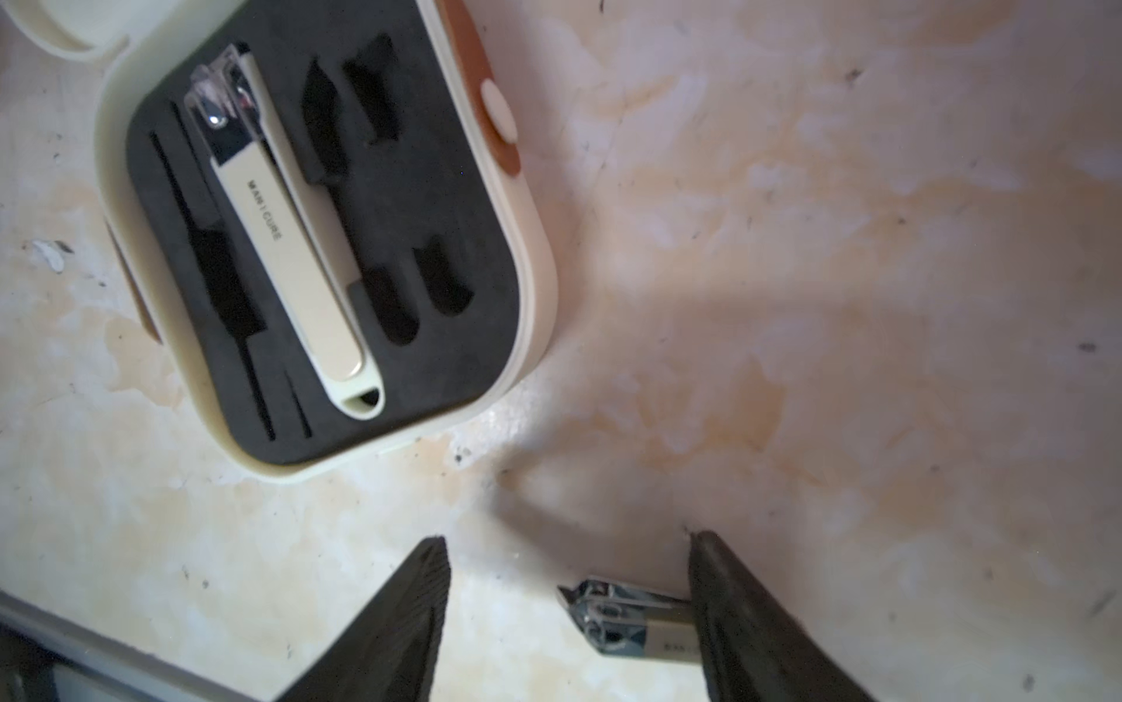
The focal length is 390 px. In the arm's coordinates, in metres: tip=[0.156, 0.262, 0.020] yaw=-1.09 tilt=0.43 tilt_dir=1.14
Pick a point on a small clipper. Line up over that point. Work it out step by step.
Small clipper: pixel (625, 620)
Going straight down, the gripper lands at: (576, 538)
Gap right in the picture ≈ 0.015 m
Gap up in the picture ≈ -0.013 m
Picture right, in the arm's axes = (cos(yaw), sin(yaw)) = (cos(-1.09), sin(-1.09)) = (0.462, -0.887)
Picture up, in the arm's axes = (-sin(yaw), cos(yaw)) = (0.887, 0.462)
Move = gap right · picture right + gap up · picture up = 0.015 · (0.462, -0.887) + (-0.013) · (0.887, 0.462) = (-0.005, -0.019) m
Target = tip + move = (0.156, 0.262) + (-0.005, -0.019) = (0.151, 0.243) m
Length of the move = √((-0.005)² + (-0.019)²) = 0.01965 m
Lined up before the move (within 0.02 m)? 0.01965 < 0.02, so yes
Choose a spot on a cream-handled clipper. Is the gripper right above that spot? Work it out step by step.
Cream-handled clipper: pixel (286, 244)
Going straight down, the gripper lands at: (576, 538)
Gap right in the picture ≈ -0.070 m
Gap up in the picture ≈ 0.073 m
Picture right, in the arm's axes = (cos(yaw), sin(yaw)) = (cos(-1.09), sin(-1.09)) = (0.462, -0.887)
Picture up, in the arm's axes = (-sin(yaw), cos(yaw)) = (0.887, 0.462)
Move = gap right · picture right + gap up · picture up = -0.070 · (0.462, -0.887) + 0.073 · (0.887, 0.462) = (0.032, 0.096) m
Target = tip + move = (0.156, 0.262) + (0.032, 0.096) = (0.188, 0.358) m
Length of the move = √(0.032² + 0.096²) = 0.101 m
Lined up (within 0.02 m)? 0.101 ≥ 0.02, so no
